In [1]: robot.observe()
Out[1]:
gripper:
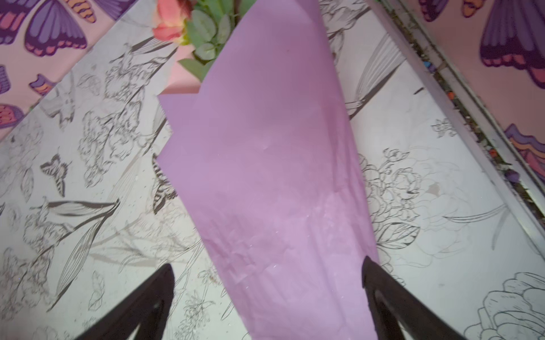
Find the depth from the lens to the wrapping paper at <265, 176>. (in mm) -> ~229 millimetres
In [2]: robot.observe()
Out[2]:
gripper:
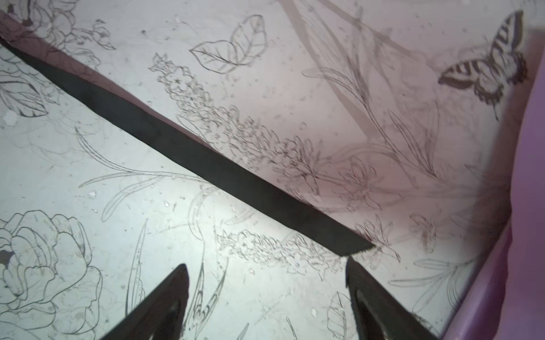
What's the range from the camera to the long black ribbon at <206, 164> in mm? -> ~168 millimetres
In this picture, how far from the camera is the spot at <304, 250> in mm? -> ~176 millimetres
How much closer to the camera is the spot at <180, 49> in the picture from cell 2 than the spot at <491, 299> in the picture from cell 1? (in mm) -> 27 millimetres
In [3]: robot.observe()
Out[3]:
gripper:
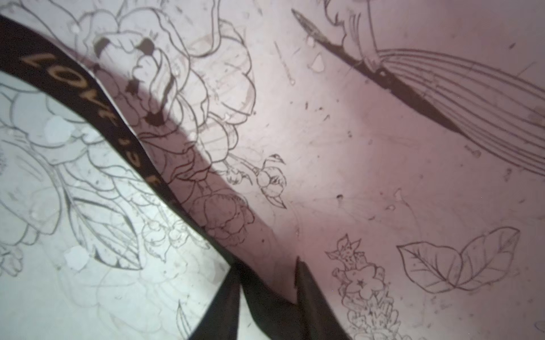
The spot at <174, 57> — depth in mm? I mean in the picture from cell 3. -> ~84 millimetres
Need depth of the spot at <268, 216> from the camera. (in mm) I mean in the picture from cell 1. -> ~229 millimetres
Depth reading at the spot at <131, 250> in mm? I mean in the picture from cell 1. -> ~318 millimetres
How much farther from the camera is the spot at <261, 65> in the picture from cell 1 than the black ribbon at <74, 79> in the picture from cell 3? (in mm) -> 135 millimetres
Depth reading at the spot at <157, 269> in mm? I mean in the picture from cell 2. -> ~173 millimetres
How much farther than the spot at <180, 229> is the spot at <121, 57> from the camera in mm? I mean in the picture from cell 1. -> ~51 millimetres
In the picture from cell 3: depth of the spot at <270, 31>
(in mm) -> ~84 millimetres
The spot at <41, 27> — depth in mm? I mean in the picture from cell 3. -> ~81 millimetres
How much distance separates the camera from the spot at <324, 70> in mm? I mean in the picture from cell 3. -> ~87 millimetres
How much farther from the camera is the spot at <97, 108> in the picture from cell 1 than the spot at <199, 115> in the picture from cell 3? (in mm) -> 268 millimetres
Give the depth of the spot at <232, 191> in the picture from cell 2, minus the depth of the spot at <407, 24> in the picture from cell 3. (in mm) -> 84 millimetres
